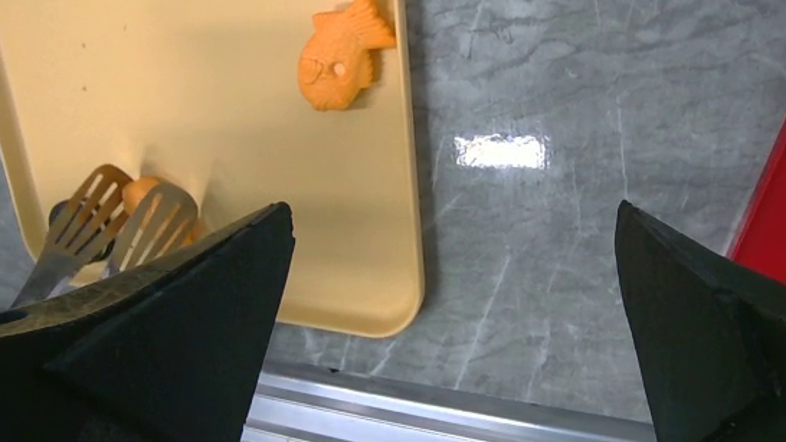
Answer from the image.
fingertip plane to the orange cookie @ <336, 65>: 4.9 inches
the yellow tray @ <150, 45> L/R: left
